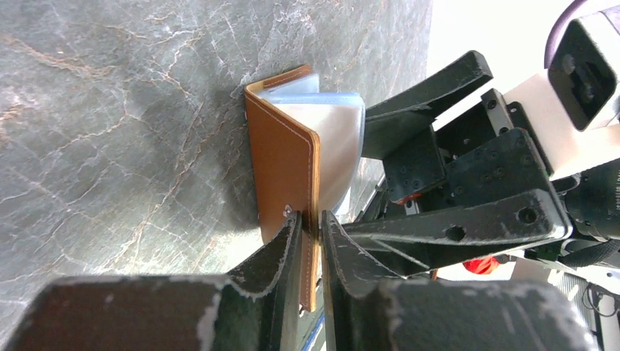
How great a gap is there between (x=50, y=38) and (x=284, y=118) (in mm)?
86

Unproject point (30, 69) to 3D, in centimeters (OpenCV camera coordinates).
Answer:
(-9.0, -3.4, 9.9)

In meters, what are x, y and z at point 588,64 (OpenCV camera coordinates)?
(0.122, -0.050, 0.139)

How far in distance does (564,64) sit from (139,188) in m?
0.211

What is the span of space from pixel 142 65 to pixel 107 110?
0.078 feet

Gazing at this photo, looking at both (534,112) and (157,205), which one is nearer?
(157,205)

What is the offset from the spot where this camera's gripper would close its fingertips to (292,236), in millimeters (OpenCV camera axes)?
(-6, 2, -42)

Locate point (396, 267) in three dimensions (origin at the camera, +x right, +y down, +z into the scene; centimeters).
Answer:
(5.3, 5.9, 20.5)

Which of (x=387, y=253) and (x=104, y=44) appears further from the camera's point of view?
(x=387, y=253)

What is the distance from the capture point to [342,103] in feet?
0.628

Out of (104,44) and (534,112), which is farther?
(534,112)

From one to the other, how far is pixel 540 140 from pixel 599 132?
0.079ft

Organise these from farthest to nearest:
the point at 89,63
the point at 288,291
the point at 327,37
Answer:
the point at 327,37, the point at 89,63, the point at 288,291

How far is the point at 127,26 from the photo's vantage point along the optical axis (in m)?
0.121

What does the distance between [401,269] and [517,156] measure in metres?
0.095

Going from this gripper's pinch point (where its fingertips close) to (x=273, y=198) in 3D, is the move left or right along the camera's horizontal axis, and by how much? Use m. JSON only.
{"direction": "left", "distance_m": 0.022}

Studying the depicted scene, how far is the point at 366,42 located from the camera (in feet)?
1.077

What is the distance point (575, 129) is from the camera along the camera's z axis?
0.158 m

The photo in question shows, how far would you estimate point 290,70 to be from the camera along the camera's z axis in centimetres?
22.2

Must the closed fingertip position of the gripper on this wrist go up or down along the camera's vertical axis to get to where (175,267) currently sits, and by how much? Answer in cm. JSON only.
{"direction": "down", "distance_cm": 3.1}

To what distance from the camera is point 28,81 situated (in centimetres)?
9.9

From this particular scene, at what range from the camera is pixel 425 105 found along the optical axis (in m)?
0.194

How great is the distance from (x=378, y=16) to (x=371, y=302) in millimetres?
367

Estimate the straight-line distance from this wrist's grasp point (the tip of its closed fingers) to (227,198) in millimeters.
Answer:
69

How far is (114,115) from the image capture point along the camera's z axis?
12.4 cm

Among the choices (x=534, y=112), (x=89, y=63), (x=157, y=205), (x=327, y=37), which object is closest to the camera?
(x=89, y=63)

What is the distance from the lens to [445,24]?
596 millimetres
